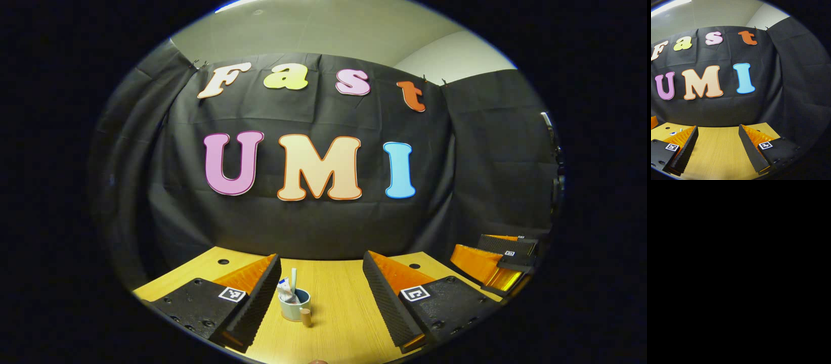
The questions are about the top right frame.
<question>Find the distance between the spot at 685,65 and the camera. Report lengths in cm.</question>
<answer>56 centimetres.</answer>
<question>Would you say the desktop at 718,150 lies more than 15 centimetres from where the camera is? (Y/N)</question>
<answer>Y.</answer>
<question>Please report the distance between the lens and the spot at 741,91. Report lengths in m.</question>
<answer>0.68 metres.</answer>
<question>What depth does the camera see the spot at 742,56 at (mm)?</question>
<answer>724 millimetres.</answer>
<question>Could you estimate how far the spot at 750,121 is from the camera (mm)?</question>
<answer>714 millimetres.</answer>
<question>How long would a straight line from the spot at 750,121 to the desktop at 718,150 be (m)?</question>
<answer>0.44 metres.</answer>
